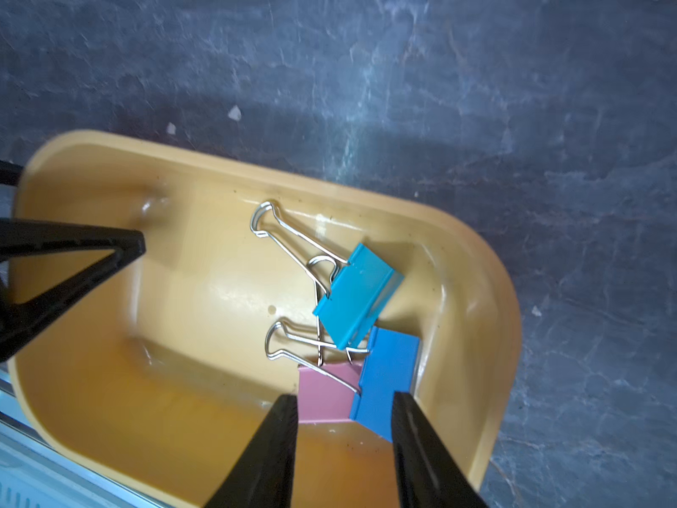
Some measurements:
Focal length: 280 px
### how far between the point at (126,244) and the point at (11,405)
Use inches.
8.8 inches.

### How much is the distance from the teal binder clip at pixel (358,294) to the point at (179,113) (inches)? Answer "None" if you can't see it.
6.6 inches.

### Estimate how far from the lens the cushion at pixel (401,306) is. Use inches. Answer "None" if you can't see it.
None

